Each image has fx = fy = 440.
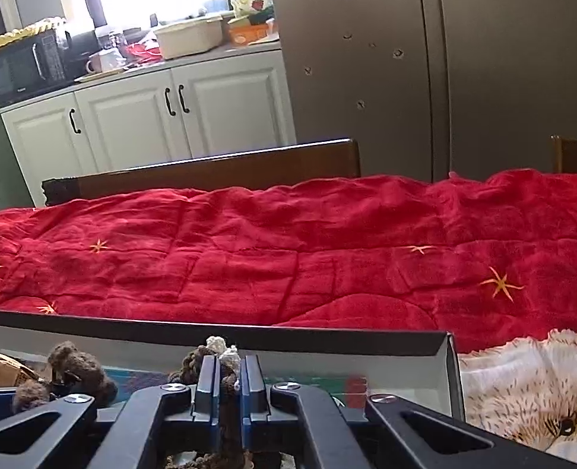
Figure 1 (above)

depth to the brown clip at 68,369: 18.7cm
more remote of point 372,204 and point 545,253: point 372,204
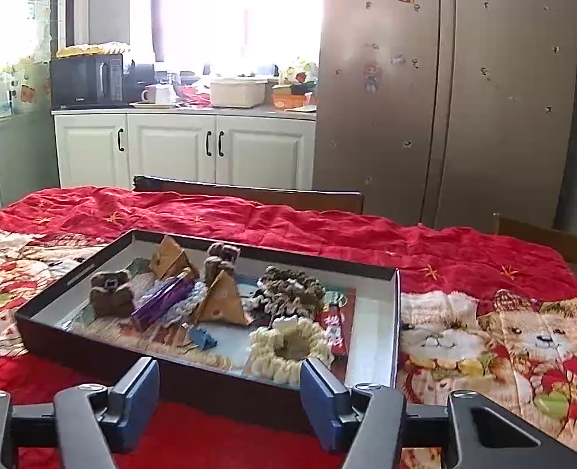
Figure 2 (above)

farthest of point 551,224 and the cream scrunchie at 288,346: point 551,224
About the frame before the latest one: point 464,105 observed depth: 114.6cm
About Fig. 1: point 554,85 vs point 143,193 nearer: point 143,193
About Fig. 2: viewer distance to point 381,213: 153.2cm
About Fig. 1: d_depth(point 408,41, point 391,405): 100.1cm
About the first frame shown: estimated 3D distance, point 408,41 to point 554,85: 45.7cm
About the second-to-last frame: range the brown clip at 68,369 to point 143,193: 31.0cm
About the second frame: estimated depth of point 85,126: 199.8cm
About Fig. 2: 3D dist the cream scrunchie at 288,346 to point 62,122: 212.4cm
